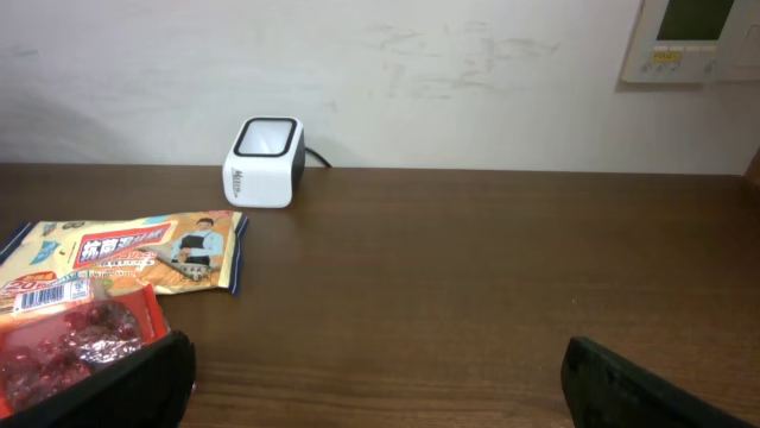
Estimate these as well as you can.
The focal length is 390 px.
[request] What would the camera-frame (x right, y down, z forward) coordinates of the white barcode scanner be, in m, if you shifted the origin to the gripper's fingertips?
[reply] (-0.143, -0.088, 0.391)
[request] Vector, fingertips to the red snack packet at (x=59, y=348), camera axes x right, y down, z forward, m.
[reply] (-0.209, 0.055, 0.158)
